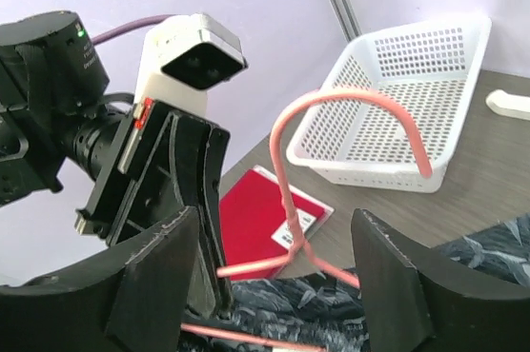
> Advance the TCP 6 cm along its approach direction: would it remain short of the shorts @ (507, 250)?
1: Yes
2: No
1
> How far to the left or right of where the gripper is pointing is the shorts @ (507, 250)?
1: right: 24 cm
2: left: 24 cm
1
